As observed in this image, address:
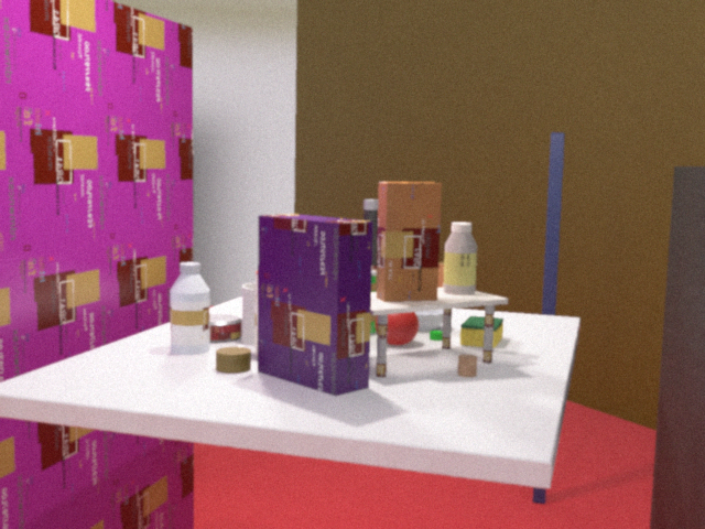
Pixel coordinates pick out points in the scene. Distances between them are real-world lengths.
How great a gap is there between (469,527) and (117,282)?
60.31 inches

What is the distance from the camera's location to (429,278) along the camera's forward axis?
121.9 cm

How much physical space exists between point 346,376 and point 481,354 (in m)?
0.325

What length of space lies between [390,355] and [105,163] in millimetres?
668

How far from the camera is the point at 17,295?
1.345 meters

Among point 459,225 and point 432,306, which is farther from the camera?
point 459,225

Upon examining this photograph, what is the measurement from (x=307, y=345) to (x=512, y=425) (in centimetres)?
29.2

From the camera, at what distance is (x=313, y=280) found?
42.75 inches

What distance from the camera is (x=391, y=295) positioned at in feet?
3.955

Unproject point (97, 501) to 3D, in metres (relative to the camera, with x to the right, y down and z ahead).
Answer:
(-0.489, 0.455, 1.598)

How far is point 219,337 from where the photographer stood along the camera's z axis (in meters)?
1.361

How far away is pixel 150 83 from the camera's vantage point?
169.4cm

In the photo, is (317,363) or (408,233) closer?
(317,363)

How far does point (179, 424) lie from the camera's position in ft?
3.204

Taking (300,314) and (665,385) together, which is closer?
(300,314)

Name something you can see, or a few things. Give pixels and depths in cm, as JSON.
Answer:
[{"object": "bottle", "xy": [459, 261], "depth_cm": 127.4}, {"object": "box", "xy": [408, 241], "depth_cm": 120.2}, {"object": "cylinder", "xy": [467, 366], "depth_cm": 117.8}, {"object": "sponge", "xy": [475, 331], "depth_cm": 137.4}]

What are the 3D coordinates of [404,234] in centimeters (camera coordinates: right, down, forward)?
(7.5, -4.4, 119.9)

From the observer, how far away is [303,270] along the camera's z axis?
43.25 inches
